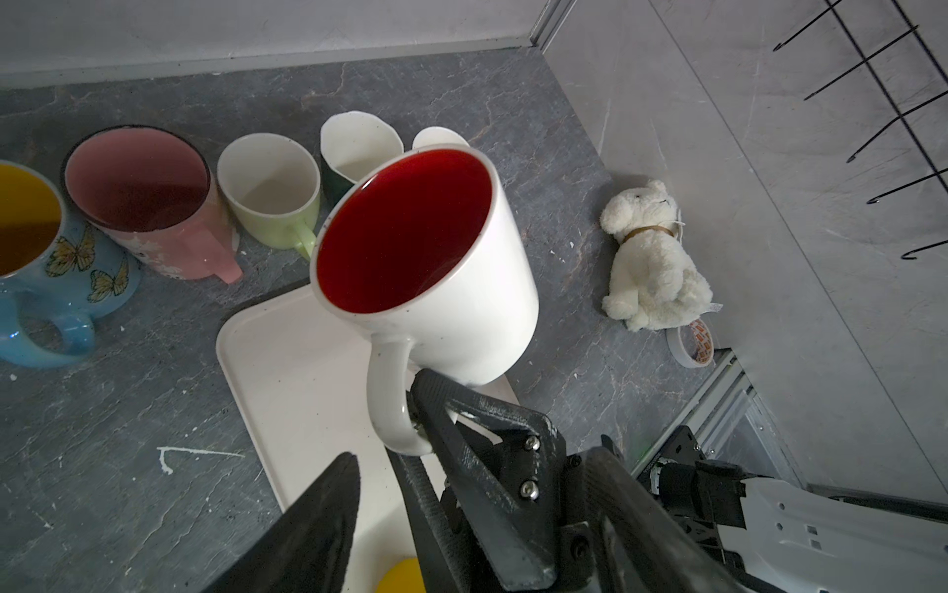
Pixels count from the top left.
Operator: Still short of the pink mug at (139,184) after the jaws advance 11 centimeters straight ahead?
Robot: yep
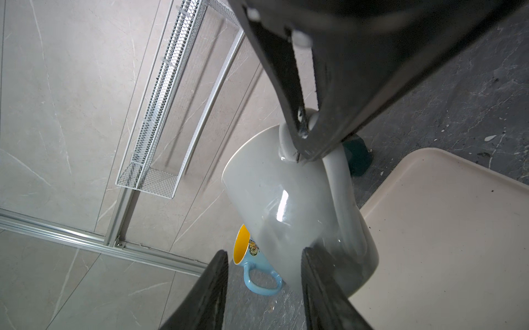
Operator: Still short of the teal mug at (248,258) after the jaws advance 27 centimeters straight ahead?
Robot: nope
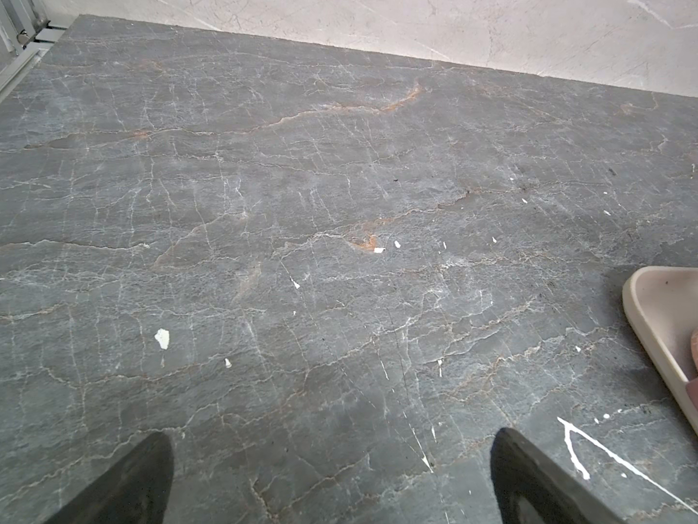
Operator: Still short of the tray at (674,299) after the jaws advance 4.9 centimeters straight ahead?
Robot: yep
